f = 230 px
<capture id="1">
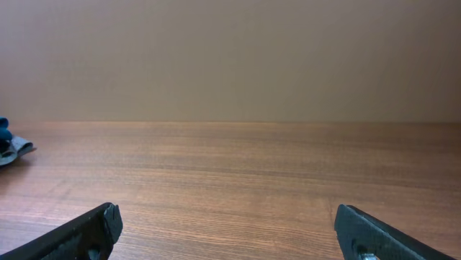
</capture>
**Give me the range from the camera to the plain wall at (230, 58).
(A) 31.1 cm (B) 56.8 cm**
B

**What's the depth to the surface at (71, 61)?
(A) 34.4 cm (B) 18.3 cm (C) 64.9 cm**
C

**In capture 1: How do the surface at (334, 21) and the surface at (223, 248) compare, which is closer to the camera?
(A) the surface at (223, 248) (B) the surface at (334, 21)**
A

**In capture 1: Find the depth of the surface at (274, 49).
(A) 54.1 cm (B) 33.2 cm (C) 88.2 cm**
A

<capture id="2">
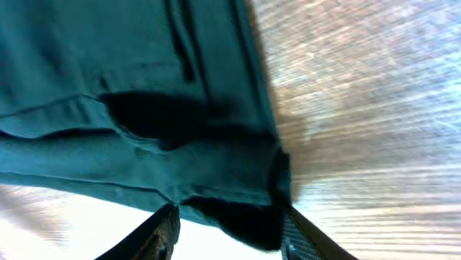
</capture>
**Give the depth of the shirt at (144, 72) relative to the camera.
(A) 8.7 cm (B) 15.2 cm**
A

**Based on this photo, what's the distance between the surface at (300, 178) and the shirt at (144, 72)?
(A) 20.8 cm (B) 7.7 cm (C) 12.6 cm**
B

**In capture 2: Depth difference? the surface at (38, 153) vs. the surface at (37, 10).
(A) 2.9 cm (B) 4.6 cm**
B

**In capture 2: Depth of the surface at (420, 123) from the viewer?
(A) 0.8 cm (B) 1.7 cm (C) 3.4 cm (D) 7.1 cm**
D

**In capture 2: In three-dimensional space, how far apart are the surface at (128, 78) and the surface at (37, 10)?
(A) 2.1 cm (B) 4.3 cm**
B

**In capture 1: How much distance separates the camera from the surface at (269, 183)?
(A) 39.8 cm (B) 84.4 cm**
A

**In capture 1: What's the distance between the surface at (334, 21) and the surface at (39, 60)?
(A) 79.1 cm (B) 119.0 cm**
A

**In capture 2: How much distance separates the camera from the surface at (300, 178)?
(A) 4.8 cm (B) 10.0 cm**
B

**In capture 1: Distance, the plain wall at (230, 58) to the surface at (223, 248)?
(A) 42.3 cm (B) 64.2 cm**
A

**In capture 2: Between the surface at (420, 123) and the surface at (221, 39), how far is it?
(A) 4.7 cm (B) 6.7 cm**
B

